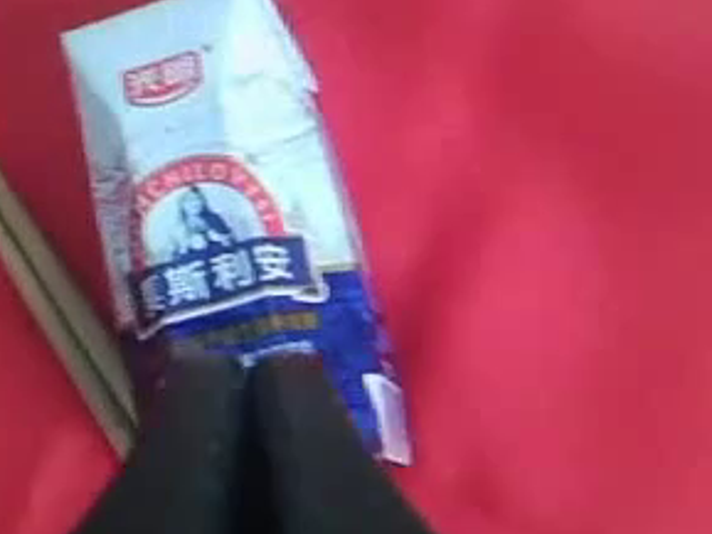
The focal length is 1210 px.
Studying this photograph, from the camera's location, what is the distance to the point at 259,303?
0.229m

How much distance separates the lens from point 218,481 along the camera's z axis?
93 mm

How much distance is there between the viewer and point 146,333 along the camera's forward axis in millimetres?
236

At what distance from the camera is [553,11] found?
0.271 metres

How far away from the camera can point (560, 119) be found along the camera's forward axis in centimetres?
27.0

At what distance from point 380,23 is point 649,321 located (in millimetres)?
88

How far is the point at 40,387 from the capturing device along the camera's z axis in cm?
28.7

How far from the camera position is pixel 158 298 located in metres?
0.231

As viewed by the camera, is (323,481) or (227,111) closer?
(323,481)

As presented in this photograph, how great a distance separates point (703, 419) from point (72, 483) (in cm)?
13.7

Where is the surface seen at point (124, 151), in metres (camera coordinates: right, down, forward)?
(-0.046, -0.023, 0.239)

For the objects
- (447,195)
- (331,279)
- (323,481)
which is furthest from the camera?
(447,195)

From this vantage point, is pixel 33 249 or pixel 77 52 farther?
pixel 33 249

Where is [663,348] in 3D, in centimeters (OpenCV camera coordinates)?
(6.2, 1.6, 26.1)

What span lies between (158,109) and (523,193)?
0.272 feet

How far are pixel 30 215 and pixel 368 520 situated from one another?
22.1cm

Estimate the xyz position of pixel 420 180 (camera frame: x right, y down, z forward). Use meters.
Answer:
(0.014, -0.019, 0.275)

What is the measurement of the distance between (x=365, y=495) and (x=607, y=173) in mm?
186

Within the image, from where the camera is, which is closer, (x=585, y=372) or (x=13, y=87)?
(x=585, y=372)

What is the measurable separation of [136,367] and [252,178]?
0.144 feet

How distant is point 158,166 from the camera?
23.7 cm

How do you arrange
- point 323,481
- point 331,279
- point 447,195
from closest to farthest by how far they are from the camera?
1. point 323,481
2. point 331,279
3. point 447,195

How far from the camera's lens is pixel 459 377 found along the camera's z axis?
268mm
